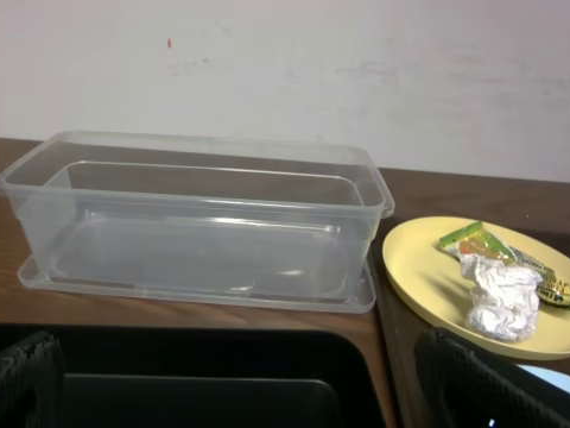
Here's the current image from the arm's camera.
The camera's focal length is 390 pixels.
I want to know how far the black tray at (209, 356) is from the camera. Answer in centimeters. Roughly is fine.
around 27 cm

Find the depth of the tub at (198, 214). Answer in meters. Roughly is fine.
around 0.31 m

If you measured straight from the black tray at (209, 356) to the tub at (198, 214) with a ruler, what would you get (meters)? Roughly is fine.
around 0.11 m

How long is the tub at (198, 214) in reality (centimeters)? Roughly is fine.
around 29 cm

